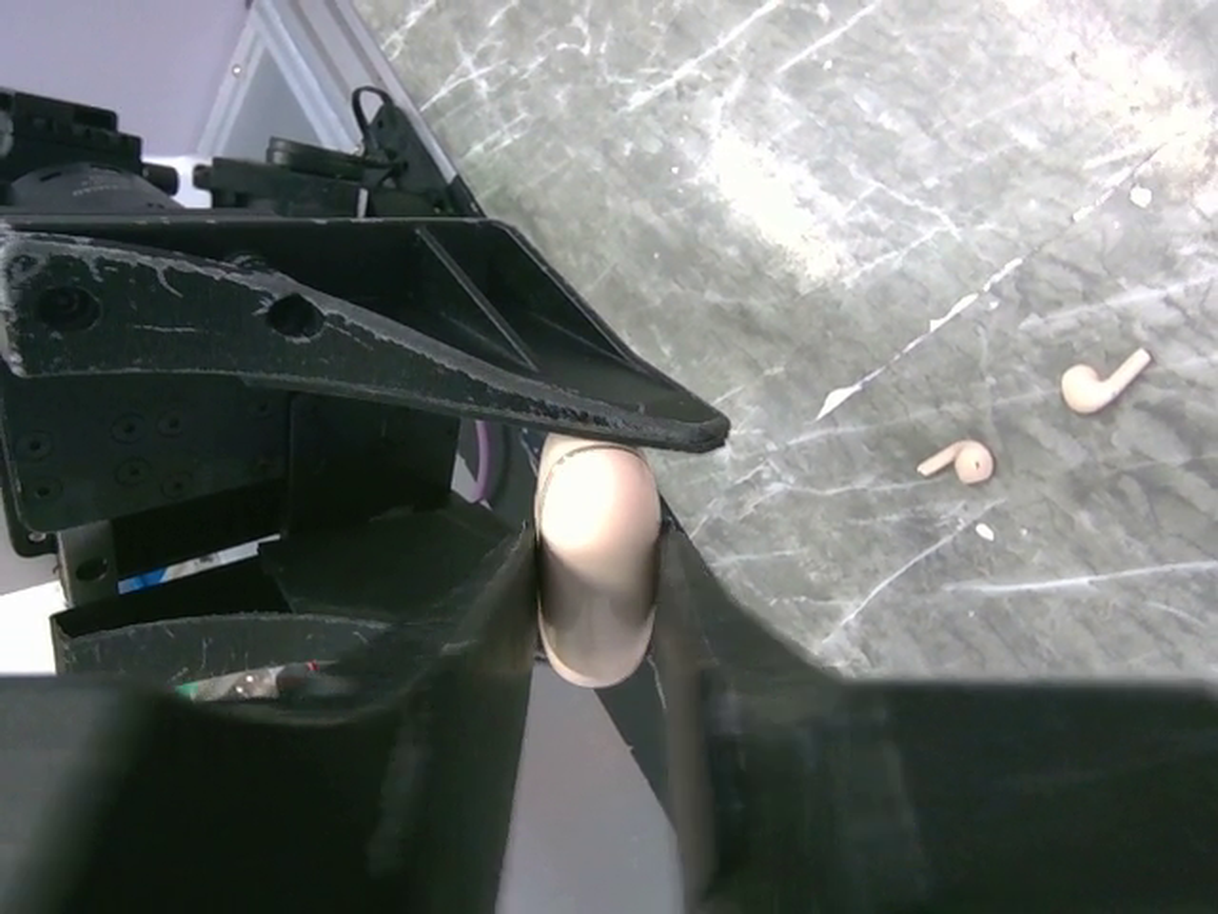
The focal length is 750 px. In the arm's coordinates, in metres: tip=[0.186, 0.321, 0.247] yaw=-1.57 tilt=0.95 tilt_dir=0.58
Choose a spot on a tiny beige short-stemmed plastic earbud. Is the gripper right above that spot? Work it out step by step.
Tiny beige short-stemmed plastic earbud: pixel (1089, 391)
Going straight down, the gripper lands at: (596, 545)
Offset right in the picture: about 0.060 m
Offset up in the picture: about 0.025 m
Picture right, in the arm's axes = (cos(yaw), sin(yaw)) = (cos(-1.57), sin(-1.57)) = (0.001, -1.000)
Picture up, in the arm's axes = (-sin(yaw), cos(yaw)) = (1.000, 0.001)
Move = offset right * picture right + offset up * picture up = 0.060 * (0.001, -1.000) + 0.025 * (1.000, 0.001) = (0.025, -0.060) m
Target = tip + move = (0.186, 0.321) + (0.025, -0.060) = (0.211, 0.261) m
Distance to move = sqrt(0.025^2 + (-0.060)^2) = 0.065 m
Lined up (within 0.02 m)? 0.065 >= 0.02, so no
